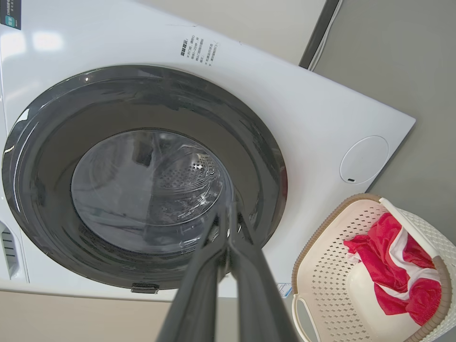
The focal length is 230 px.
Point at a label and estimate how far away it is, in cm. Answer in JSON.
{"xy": [199, 48], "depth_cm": 33.6}
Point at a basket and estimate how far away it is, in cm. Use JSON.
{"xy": [332, 283], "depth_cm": 55.8}
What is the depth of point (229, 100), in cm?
35.5
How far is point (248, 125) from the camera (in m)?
0.380
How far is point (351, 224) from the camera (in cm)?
47.1
